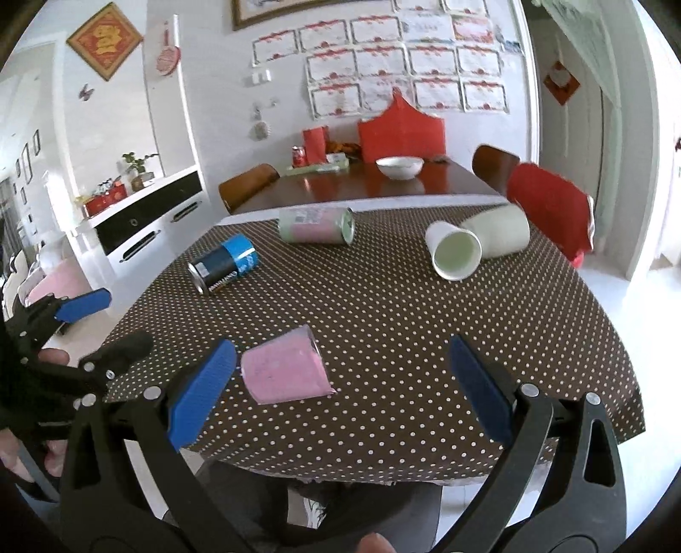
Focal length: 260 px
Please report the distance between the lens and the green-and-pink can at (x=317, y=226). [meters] approximately 0.474 m
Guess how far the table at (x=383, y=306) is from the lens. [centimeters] approximately 33.9 cm
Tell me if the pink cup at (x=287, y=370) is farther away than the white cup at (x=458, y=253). no
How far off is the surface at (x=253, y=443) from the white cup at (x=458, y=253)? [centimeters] approximately 35.4 cm
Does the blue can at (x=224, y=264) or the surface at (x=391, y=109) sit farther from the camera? the surface at (x=391, y=109)
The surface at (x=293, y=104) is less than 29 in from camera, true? no
